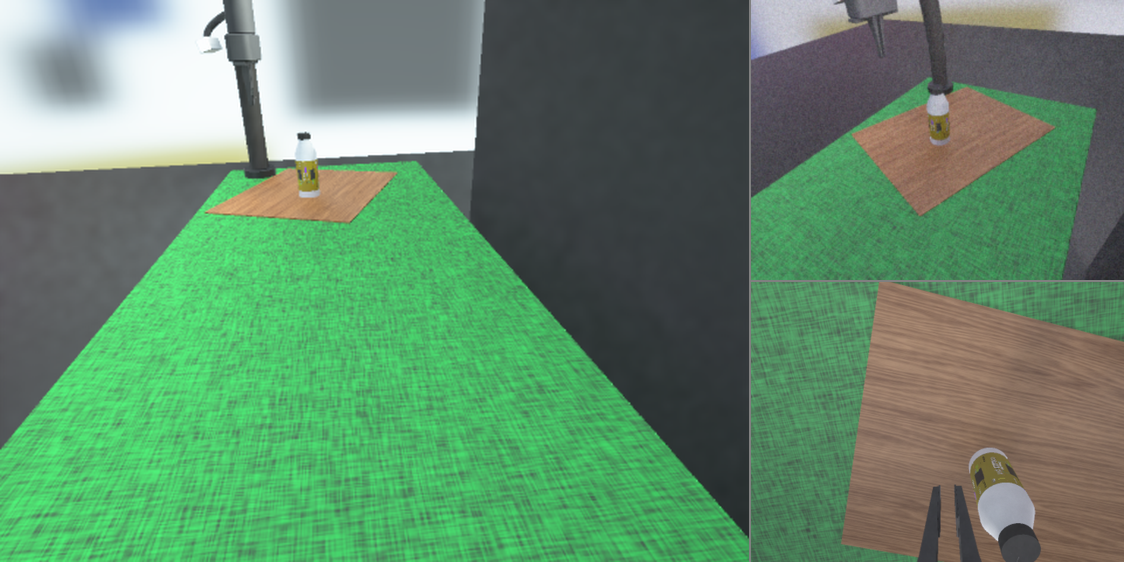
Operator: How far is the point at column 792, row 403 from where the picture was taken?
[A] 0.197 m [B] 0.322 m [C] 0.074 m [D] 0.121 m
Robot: [B]
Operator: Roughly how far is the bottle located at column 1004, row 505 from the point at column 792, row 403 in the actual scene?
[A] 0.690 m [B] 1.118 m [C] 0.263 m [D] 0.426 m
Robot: [C]
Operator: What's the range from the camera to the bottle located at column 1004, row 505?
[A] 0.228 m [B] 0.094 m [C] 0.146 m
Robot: [A]
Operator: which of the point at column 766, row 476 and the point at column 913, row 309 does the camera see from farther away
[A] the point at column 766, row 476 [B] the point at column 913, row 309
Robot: [A]
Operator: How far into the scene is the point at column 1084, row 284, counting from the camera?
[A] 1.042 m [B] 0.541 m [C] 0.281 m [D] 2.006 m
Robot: [C]
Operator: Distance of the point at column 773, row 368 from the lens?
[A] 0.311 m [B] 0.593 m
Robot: [A]
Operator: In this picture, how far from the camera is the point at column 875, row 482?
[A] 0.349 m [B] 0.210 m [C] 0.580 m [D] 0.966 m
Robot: [A]
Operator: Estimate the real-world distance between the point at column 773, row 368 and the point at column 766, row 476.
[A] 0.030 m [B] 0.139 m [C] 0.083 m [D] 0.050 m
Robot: [B]
